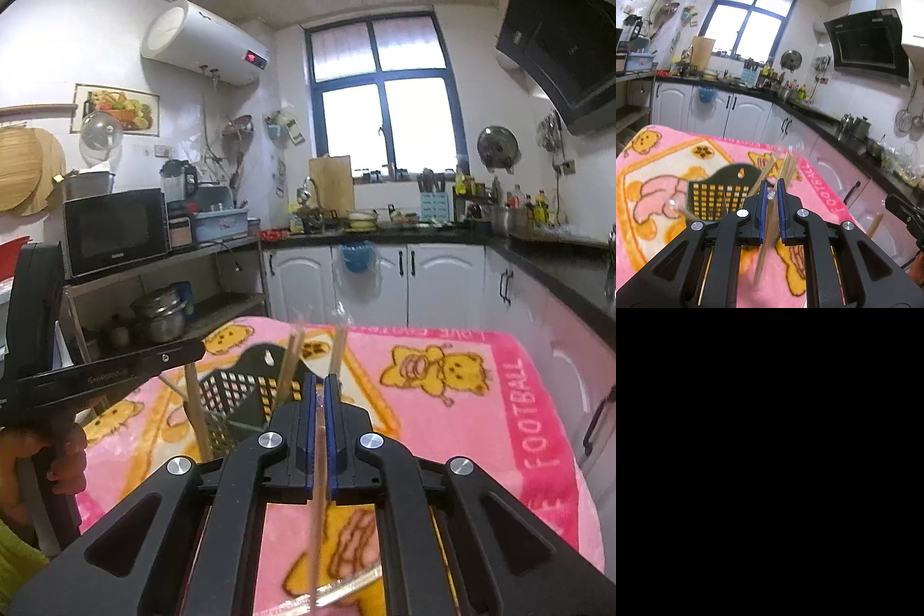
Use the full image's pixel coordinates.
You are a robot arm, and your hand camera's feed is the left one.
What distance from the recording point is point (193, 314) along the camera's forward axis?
1.485 meters

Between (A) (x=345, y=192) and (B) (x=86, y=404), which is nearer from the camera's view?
(B) (x=86, y=404)

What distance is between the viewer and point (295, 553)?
21.3cm

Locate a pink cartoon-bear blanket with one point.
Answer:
(488,379)

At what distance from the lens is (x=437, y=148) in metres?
1.678

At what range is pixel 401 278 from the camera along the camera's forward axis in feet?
4.748

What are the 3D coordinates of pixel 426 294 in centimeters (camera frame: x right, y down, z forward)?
(61.0, -7.1, 142.1)

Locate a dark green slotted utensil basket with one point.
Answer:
[236,393]

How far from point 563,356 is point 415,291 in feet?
3.452

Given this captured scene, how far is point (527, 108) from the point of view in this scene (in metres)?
1.179

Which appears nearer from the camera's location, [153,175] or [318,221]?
[153,175]

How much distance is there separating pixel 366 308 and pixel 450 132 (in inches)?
55.76

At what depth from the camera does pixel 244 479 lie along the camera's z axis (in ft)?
0.208

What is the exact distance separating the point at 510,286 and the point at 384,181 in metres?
1.293

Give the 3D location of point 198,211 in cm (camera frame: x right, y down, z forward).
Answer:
(-59.4, -51.7, 142.8)

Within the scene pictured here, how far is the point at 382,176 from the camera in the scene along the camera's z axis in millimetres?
1876

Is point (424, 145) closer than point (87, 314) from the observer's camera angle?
No

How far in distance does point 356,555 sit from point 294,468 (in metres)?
0.243

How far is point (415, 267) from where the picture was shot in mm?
1397
